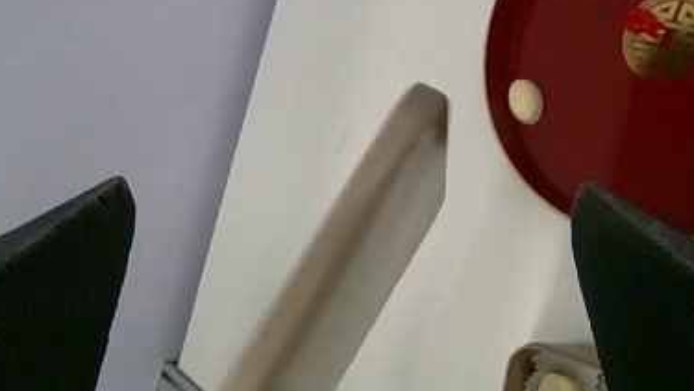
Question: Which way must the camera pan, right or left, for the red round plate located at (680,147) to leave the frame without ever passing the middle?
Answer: left

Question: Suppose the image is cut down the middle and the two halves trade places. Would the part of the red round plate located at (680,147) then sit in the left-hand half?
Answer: yes

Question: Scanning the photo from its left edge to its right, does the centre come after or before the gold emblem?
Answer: before

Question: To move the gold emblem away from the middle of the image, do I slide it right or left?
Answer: right

